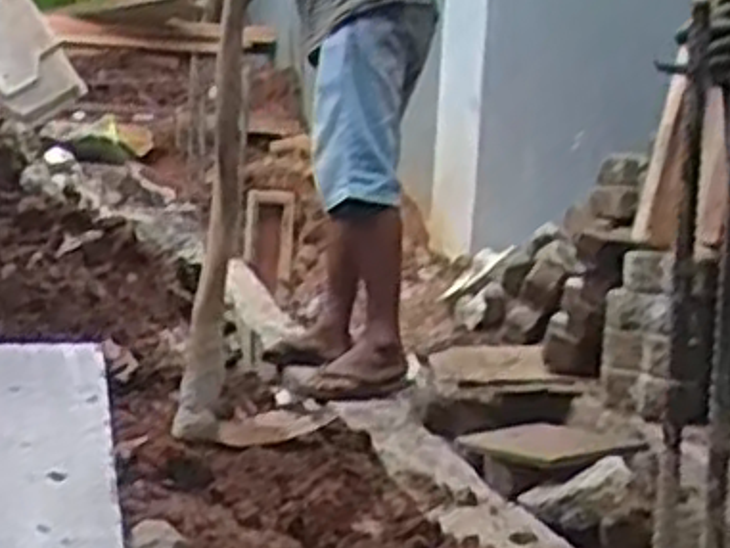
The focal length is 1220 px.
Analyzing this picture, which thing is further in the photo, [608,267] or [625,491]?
[608,267]

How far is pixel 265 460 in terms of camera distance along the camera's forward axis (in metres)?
1.748

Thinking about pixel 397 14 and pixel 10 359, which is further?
pixel 397 14

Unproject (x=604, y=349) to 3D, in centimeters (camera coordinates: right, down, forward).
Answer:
(44.1, 14.0, 227.2)

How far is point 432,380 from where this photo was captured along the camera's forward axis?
2.643 metres

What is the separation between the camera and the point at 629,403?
2.105m

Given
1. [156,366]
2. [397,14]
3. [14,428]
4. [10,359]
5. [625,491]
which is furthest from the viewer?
[397,14]

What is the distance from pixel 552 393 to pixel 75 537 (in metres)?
1.799

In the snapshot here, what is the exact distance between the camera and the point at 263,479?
5.573ft

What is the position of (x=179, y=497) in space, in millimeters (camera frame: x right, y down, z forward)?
(-251, 302, 1637)

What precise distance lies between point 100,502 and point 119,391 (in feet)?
4.454

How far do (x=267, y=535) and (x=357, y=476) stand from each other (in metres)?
0.297

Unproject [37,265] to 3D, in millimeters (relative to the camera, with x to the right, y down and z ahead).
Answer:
(-597, -16, 2189)

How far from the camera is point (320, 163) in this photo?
2682mm

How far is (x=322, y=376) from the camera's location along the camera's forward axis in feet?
8.447

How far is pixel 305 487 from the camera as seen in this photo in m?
1.696

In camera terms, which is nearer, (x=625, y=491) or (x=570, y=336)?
(x=625, y=491)

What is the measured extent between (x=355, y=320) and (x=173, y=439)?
108.3 cm

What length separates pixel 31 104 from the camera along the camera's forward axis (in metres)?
2.755

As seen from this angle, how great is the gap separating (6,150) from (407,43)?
3.084 ft

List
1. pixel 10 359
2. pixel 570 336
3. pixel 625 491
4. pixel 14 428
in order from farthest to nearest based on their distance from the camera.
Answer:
1. pixel 570 336
2. pixel 625 491
3. pixel 10 359
4. pixel 14 428

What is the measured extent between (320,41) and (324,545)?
56.04 inches

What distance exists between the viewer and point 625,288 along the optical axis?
2.231 m
